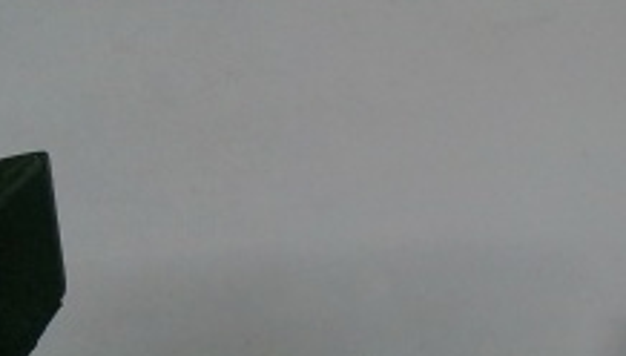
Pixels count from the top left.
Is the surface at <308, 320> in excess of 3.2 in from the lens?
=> Yes.
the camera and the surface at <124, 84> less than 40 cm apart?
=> Yes.
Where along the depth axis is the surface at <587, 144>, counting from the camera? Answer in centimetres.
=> Roughly 23.1 cm.
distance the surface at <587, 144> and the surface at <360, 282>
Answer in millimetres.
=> Roughly 109 mm.
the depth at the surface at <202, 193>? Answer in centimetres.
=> Roughly 19.9 cm.
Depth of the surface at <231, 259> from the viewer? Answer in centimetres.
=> Roughly 18.5 cm.
